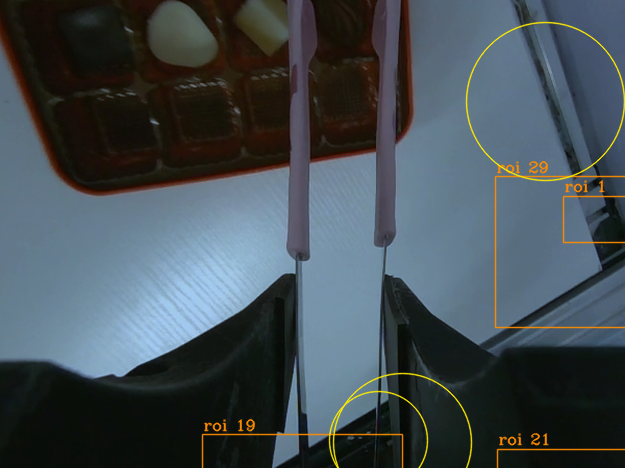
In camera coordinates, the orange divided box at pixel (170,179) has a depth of 239 millimeters.
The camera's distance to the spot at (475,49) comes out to 286 millimeters.
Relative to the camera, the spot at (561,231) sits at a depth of 351 millimeters.
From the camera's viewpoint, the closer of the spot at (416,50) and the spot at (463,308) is the spot at (416,50).
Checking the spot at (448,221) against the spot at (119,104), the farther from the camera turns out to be the spot at (448,221).
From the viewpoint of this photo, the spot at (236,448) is 73 millimeters away.
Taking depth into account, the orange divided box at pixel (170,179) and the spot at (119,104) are 44 millimeters apart.
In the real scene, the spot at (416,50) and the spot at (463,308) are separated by 209 millimeters, point to point.
